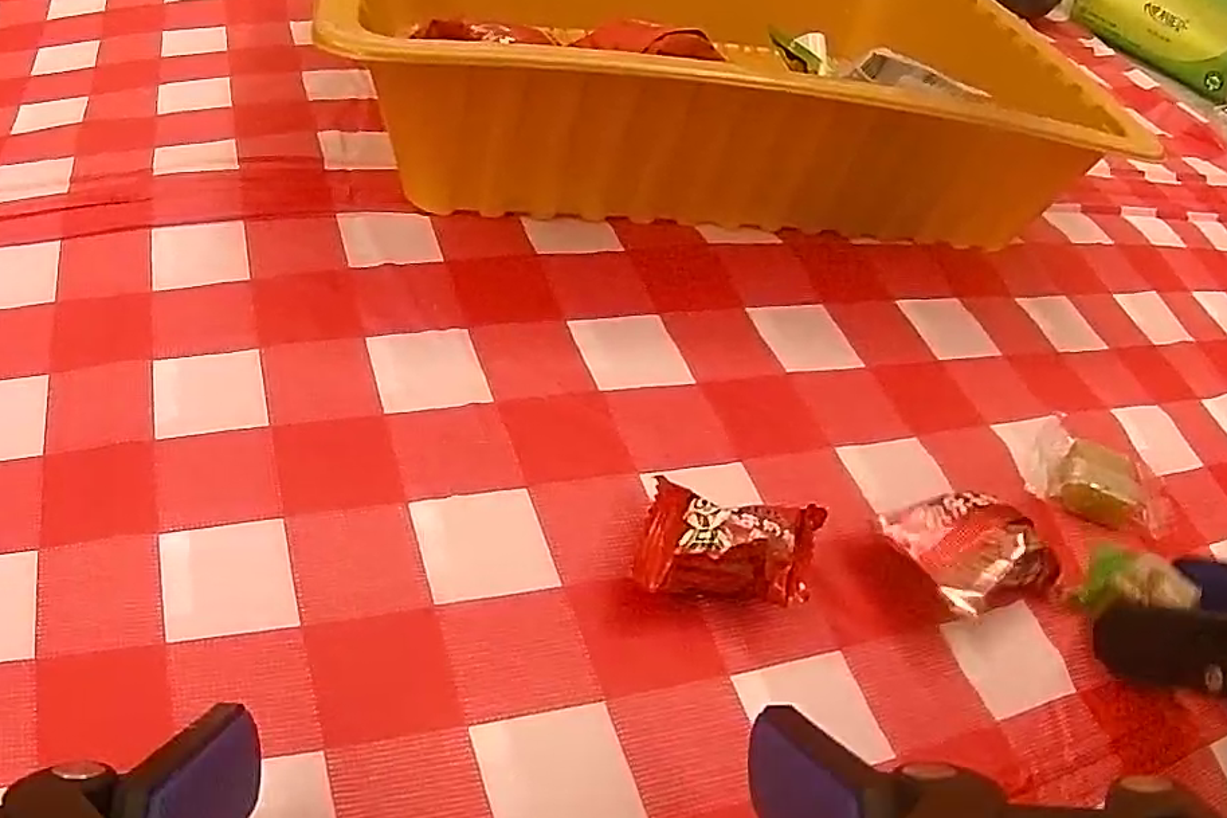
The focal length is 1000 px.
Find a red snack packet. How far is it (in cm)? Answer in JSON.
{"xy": [693, 552], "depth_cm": 20.1}
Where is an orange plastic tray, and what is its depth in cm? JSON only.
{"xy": [745, 140], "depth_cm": 27.5}
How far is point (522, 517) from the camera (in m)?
0.224
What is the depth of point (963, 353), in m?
0.285
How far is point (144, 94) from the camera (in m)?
0.339
